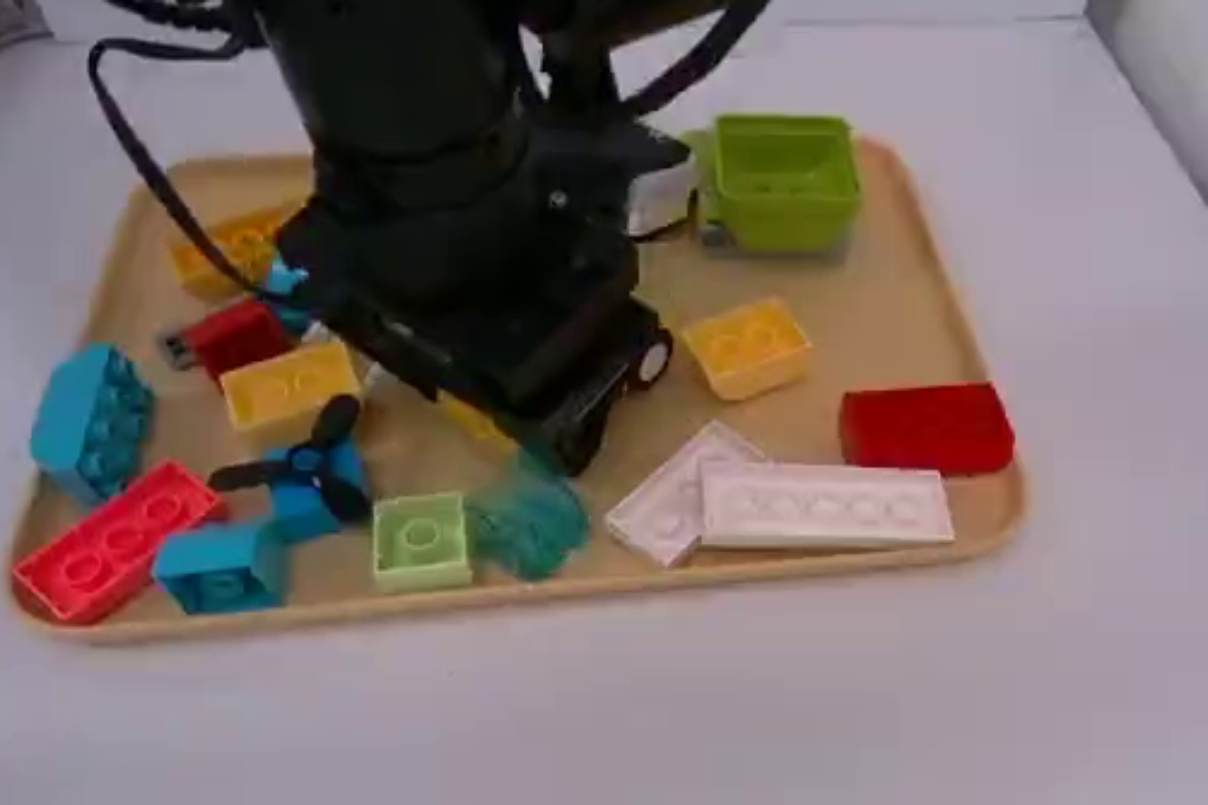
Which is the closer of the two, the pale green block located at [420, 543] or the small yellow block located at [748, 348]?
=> The pale green block
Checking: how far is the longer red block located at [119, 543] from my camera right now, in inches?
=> 13.4 inches
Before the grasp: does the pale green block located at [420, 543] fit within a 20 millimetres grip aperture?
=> Nope
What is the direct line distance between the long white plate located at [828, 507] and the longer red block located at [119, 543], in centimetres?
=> 25.9 centimetres
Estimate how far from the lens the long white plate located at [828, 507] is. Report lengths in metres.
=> 0.360 metres
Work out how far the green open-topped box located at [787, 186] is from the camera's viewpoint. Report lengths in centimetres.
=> 46.2 centimetres
